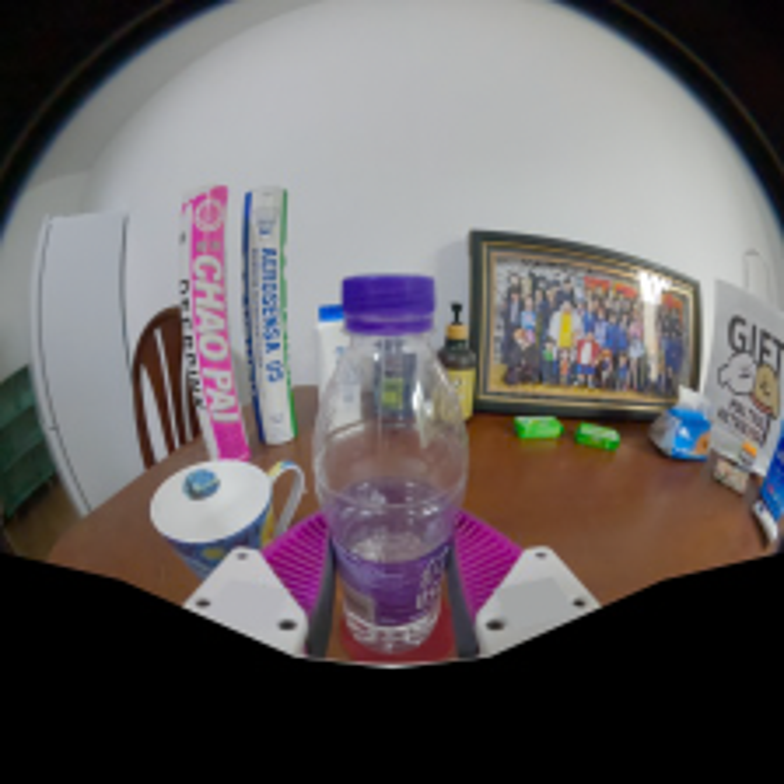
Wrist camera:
If the purple cap located at <372, 302> were picked up and set down at the framed group photograph, which way would it have moved across the image: left or right? Format: JSON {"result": "right"}
When the framed group photograph is the comparison point, does the purple cap located at <372, 302> sit closer to the camera or farther from it? Format: JSON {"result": "closer"}
Does the purple cap located at <372, 302> measure under 3.3 centimetres across? Format: JSON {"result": true}
